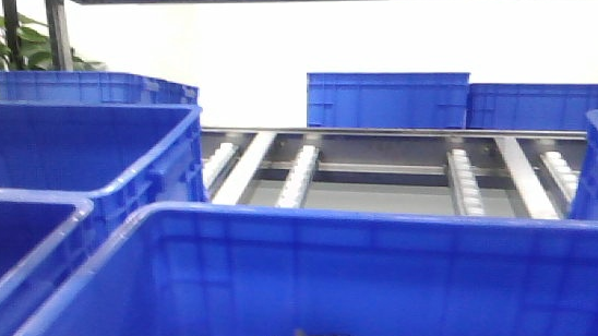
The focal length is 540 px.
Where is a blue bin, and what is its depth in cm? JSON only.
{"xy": [491, 328], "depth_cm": 50.0}
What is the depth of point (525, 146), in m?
1.070
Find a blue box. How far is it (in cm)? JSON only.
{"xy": [344, 99], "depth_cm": 148.9}
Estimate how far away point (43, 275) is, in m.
0.426
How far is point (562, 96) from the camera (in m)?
1.683
